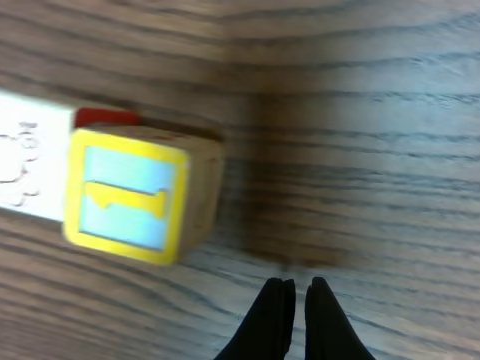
[request] Vertical offset of the yellow-rimmed cube at x=127, y=195 w.r.t. gripper axis, gripper frame. In centimetres, please. A rough figure will do. Positive means down.
[reply] -3
[request] Am I, at my fingertips, closer than 4 cm to the white cube at x=7, y=160?
[reply] Nope
[request] Left or right of the gripper: the yellow-rimmed cube at x=127, y=195?
[reply] left
